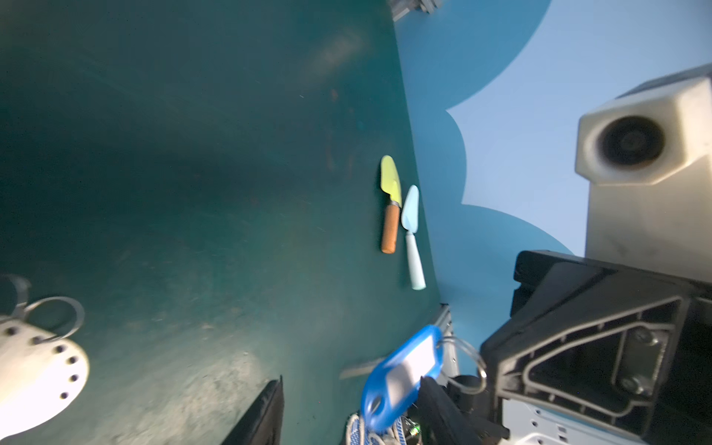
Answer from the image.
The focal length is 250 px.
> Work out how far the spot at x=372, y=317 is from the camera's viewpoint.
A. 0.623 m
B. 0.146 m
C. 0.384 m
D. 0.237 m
C
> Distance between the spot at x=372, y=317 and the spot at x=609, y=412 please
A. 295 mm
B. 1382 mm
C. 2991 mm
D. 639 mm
A
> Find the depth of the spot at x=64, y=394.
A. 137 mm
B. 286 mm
A
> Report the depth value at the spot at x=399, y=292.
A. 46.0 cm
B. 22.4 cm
A
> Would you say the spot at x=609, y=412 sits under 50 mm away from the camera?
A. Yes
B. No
B
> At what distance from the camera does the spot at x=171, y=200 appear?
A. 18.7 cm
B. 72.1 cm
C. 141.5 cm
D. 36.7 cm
A
